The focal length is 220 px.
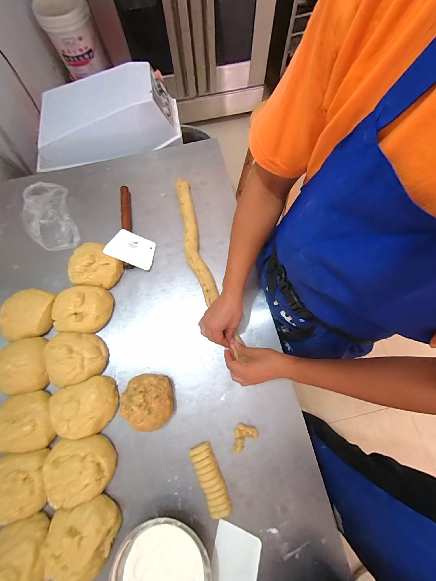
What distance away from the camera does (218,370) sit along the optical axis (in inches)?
22.80

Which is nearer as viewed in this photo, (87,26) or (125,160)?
(125,160)

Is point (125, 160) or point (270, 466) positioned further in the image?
point (125, 160)

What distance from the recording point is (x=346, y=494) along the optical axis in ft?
1.806

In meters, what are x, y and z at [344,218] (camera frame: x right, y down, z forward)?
(0.149, -0.086, 0.265)

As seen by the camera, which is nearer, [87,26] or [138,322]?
[138,322]

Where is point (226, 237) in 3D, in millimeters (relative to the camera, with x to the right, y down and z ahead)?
(26, -159, 671)

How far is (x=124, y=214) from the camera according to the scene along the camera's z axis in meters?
0.683

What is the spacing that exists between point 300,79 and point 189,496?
29.86 inches

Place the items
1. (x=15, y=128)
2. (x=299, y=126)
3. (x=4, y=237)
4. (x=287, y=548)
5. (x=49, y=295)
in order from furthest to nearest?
(x=15, y=128) → (x=4, y=237) → (x=49, y=295) → (x=287, y=548) → (x=299, y=126)

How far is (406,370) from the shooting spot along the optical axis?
0.353m

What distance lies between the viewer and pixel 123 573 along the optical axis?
442 mm

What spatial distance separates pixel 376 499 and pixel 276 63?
224.2 cm

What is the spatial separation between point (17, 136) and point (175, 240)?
111.7 centimetres

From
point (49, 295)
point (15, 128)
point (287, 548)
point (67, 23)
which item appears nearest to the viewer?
point (287, 548)

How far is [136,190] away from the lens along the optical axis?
0.726 metres

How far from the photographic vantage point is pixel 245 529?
480mm

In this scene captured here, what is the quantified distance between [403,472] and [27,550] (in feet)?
2.687

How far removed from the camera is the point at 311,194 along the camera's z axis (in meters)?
0.316

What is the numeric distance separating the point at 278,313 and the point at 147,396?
1.155 ft

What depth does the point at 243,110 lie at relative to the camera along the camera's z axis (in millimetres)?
1662

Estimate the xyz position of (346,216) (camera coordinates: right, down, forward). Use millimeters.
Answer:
(150, -86, 262)

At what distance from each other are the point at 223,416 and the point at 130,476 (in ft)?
0.806
